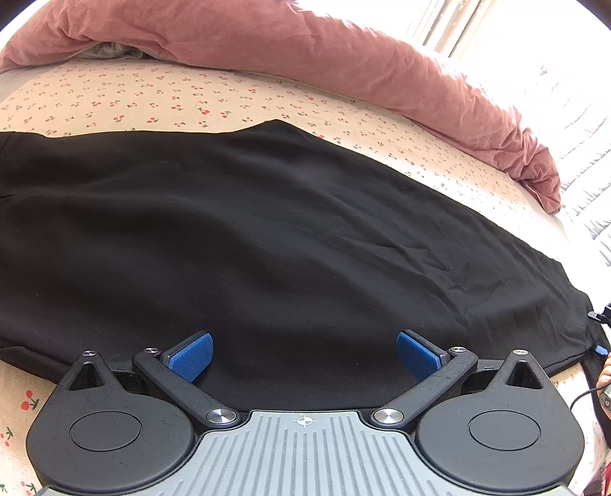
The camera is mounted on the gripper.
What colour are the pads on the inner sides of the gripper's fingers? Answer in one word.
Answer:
Blue
From the camera's point of view, is the pink duvet at pixel (x=343, y=57) or point (x=226, y=355) farther away?
Answer:
pink duvet at pixel (x=343, y=57)
Which is further off, point (x=524, y=334) or point (x=207, y=43)?
Answer:
point (x=207, y=43)
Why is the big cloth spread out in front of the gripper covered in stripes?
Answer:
The big cloth in front of the gripper isn't striped; it's plain black.
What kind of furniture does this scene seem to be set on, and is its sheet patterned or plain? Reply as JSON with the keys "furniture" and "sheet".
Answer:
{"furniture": "bed", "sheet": "patterned"}
How far does the camera sit from the cherry-print sheet at pixel (x=133, y=95) in centimeters? Number only.
Answer:
28.1
